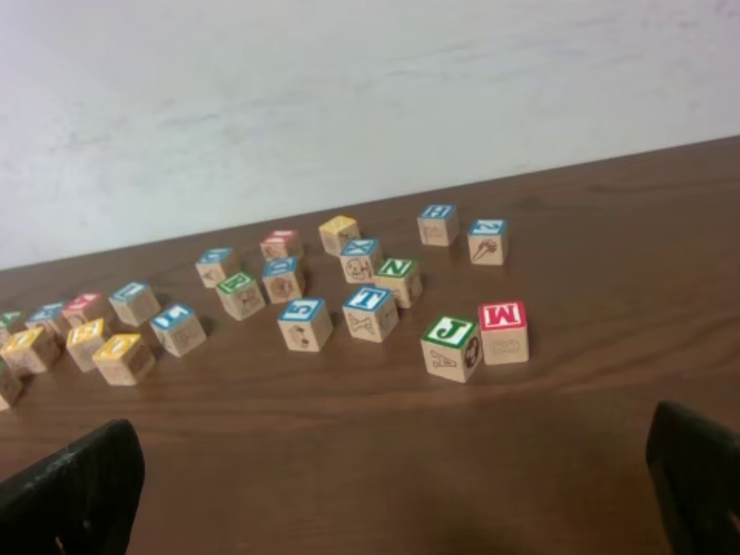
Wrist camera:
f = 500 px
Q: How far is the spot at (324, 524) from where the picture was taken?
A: Roughly 27.0 cm.
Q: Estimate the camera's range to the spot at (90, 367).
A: Roughly 44.4 cm.
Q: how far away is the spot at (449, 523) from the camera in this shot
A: Roughly 25.4 cm.
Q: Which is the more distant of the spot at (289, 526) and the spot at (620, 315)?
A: The spot at (620, 315).
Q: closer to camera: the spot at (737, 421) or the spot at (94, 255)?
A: The spot at (737, 421).
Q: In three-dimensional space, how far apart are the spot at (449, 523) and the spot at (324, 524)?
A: Roughly 6.7 cm.
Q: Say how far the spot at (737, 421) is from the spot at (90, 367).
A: Roughly 48.0 cm.
